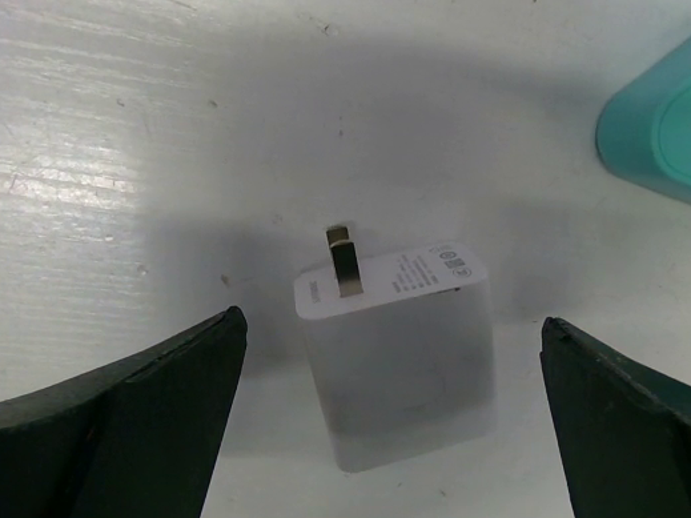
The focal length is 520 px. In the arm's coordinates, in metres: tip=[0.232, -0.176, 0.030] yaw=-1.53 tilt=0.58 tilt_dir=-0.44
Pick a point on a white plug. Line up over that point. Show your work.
White plug: at (394, 324)
Spot straight below the gripper: (391, 326)
Offset right in the picture: about -0.001 m
Offset up in the picture: about 0.004 m
Picture right, in the arm's axes = (cos(yaw), sin(yaw)) = (cos(-1.53), sin(-1.53)) = (0.041, -0.999)
Picture up, in the arm's axes = (-sin(yaw), cos(yaw)) = (0.999, 0.041)
Move = offset right * picture right + offset up * picture up = -0.001 * (0.041, -0.999) + 0.004 * (0.999, 0.041) = (0.004, 0.001) m
Target = tip + move = (0.232, -0.176) + (0.004, 0.001) = (0.236, -0.175) m
Distance to move = sqrt(0.004^2 + 0.001^2) = 0.004 m
Already lined up (within 0.02 m)? 0.004 < 0.02, so yes
